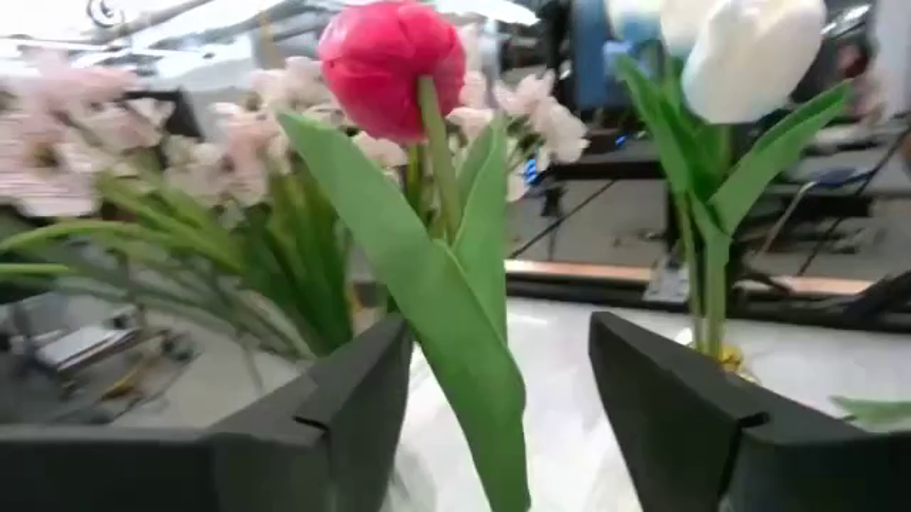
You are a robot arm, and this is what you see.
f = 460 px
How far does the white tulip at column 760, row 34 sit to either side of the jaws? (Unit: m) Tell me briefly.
Looks like 0.083 metres right.
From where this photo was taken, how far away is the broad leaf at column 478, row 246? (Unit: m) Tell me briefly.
I'd say 0.105 metres.
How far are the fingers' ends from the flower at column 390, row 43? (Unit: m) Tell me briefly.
Close to 0.075 metres.
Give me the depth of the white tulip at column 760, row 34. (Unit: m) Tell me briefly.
0.141 metres, roughly.
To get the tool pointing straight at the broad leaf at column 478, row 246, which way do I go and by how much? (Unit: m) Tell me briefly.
The offset is 0.006 metres left and 0.022 metres up.
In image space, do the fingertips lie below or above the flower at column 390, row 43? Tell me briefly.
The fingertips appear below the flower at column 390, row 43 in the photo.
